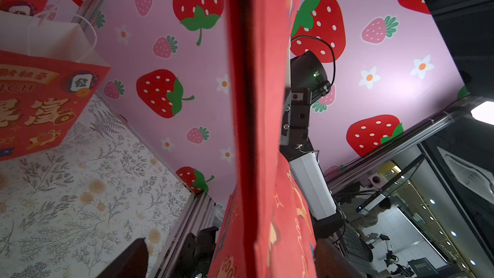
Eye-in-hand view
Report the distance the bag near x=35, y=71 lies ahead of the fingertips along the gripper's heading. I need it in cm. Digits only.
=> 25.1
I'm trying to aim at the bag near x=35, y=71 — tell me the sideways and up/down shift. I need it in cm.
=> 31.2 left; 3.2 up
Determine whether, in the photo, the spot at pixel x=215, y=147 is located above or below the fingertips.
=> above
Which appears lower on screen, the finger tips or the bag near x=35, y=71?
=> the finger tips
